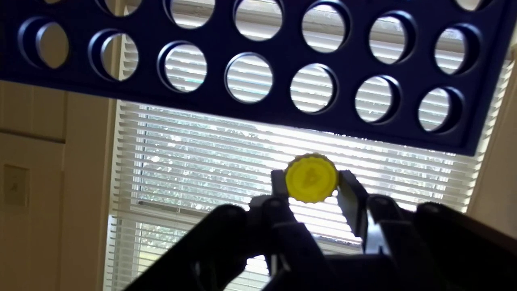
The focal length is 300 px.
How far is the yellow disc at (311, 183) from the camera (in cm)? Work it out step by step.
True size: about 2.7 cm
Edges: (311, 153), (311, 202)
Size in the image = 202 - 153 = 49 px
Depth = focal length * true size / size in the image = 300 * 2.7 / 49 = 16.5 cm
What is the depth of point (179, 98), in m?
0.157
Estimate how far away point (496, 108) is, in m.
0.662
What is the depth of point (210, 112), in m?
0.159
